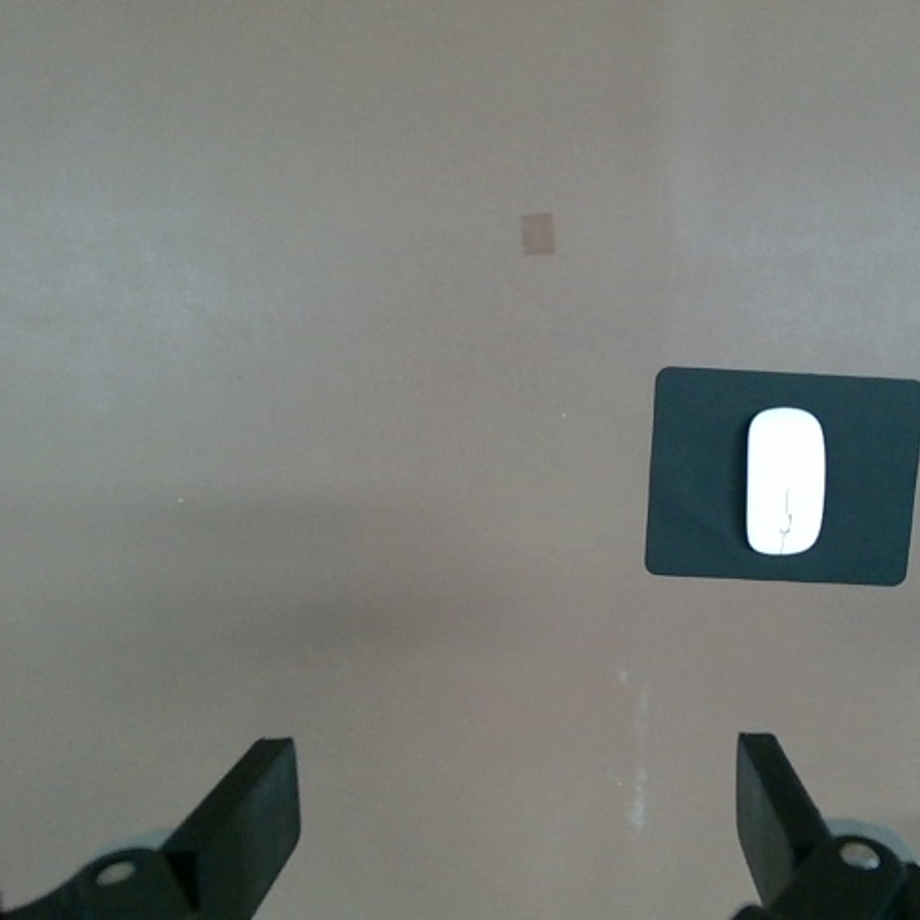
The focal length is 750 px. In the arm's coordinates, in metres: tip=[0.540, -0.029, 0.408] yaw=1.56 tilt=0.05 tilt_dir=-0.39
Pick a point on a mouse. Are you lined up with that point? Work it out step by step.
Mouse: pixel (784, 483)
Spot straight below the gripper: (564, 477)
Error right in the image: about 0.168 m
Error up in the image: about -0.007 m
Image right, in the arm's axes = (cos(yaw), sin(yaw)) = (cos(1.56), sin(1.56)) = (0.011, 1.000)
Image up, in the arm's axes = (-sin(yaw), cos(yaw)) = (-1.000, 0.011)
Move = error right * image right + error up * image up = 0.168 * (0.011, 1.000) + (-0.007) * (-1.000, 0.011) = (0.009, 0.168) m
Target = tip + move = (0.540, -0.029) + (0.009, 0.168) = (0.549, 0.139) m
Distance to move = sqrt(0.009^2 + 0.168^2) = 0.168 m
Lined up (within 0.02 m)? 0.168 >= 0.02, so no
